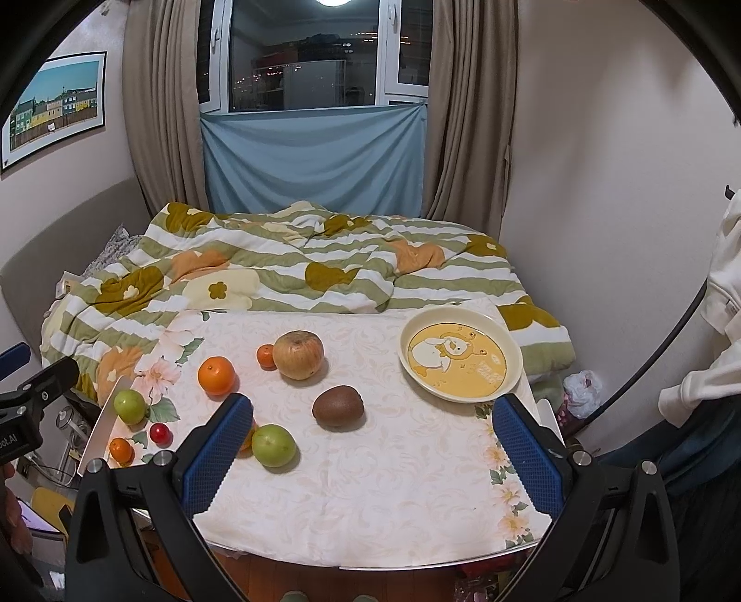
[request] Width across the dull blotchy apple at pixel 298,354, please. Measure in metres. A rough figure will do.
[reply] 0.07 m
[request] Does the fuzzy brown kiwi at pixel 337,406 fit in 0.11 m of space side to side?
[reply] Yes
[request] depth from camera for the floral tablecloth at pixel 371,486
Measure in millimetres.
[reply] 284 mm
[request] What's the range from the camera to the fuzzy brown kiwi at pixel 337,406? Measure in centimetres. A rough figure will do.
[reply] 33 cm
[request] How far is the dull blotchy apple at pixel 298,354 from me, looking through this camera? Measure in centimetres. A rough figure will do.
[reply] 36 cm
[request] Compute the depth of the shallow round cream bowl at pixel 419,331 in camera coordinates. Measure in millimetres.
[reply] 477 mm
